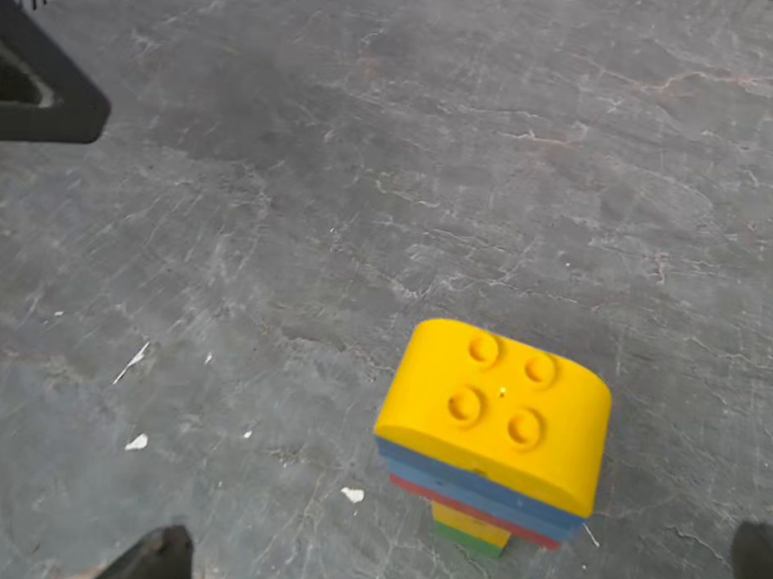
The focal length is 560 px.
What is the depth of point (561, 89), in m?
0.437
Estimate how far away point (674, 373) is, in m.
0.315
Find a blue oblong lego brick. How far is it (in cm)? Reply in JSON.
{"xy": [501, 510], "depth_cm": 17.1}
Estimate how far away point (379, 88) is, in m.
0.433
